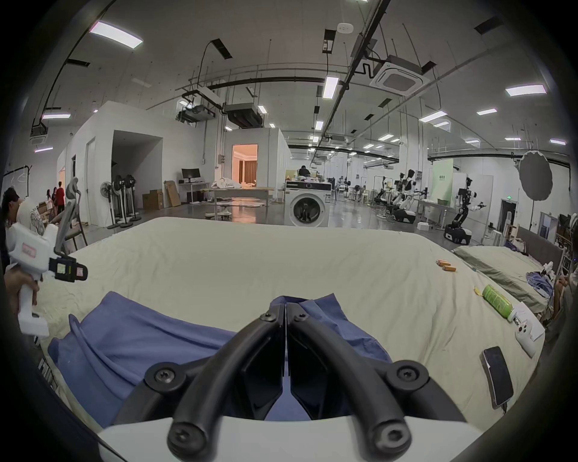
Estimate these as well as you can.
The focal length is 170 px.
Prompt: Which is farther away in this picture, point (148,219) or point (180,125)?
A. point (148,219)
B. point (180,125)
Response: B. point (180,125)

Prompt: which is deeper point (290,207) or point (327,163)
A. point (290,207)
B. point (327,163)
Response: B. point (327,163)

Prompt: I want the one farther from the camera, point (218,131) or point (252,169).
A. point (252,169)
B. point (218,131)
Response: A. point (252,169)

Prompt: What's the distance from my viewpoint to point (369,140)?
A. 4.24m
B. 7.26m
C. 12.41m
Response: B. 7.26m

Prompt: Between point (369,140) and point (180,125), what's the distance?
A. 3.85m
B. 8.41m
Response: B. 8.41m

